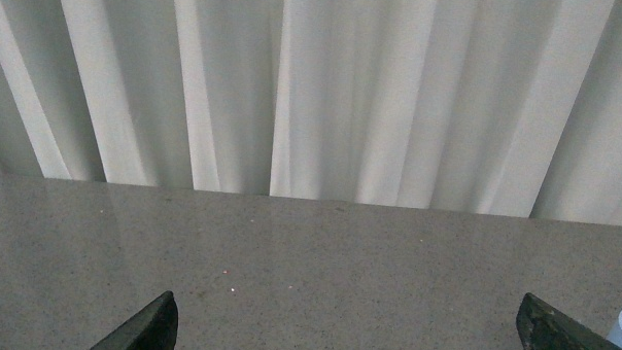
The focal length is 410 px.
**State the lateral offset of the light-blue cup at (619, 336) with respect to the gripper tips.
A: 240 mm to the right
B: 240 mm to the left**
A

**Question for the scene: gripper goes 92 mm ahead in its facing direction — is the light-blue cup at (619, 336) still beyond it?
A: Yes
B: No**
A

